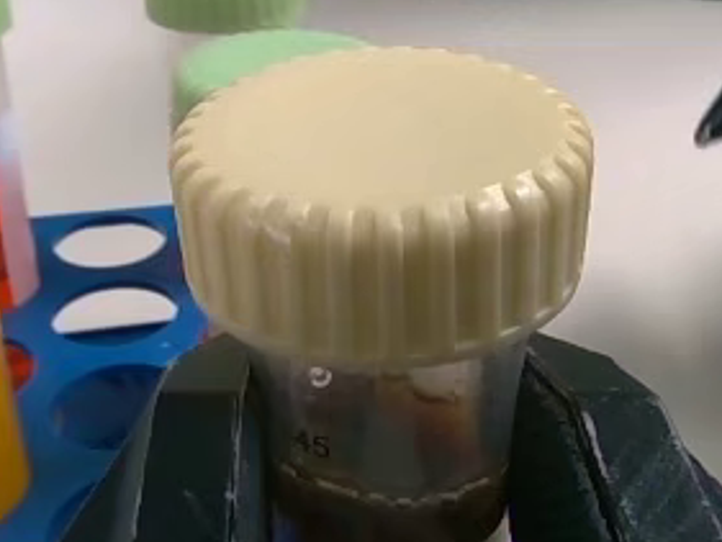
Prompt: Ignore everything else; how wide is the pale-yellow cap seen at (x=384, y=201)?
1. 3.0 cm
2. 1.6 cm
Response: 1.

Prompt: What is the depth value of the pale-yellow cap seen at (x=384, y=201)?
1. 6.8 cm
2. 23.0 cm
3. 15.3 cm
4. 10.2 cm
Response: 1.

